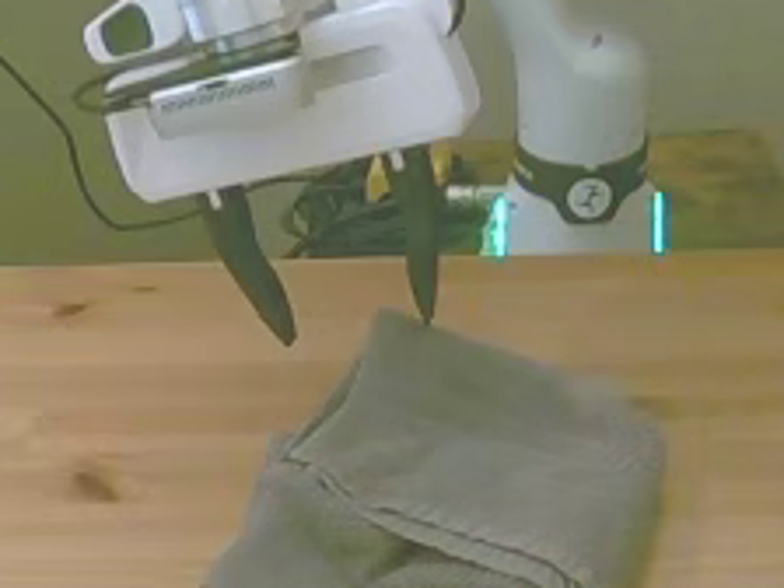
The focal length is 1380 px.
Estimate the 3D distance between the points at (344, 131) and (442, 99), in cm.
5.5
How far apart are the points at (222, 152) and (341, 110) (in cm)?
7.3
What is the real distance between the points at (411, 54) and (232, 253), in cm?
16.0
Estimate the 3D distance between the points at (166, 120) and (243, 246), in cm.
8.0
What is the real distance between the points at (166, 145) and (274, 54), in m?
0.089
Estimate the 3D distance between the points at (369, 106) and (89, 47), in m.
0.150
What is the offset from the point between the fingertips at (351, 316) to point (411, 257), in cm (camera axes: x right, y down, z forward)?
3.2, -3.0, -4.0
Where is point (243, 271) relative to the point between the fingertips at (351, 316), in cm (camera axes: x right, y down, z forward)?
-6.0, -2.5, -0.5
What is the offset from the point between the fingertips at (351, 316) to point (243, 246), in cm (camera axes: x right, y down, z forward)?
-6.0, -3.8, -1.2
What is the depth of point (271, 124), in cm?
71.7
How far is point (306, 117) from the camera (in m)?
0.709
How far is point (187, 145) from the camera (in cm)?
73.7
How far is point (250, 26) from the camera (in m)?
0.672
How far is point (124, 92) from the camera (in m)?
0.729
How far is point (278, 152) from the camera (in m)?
0.723
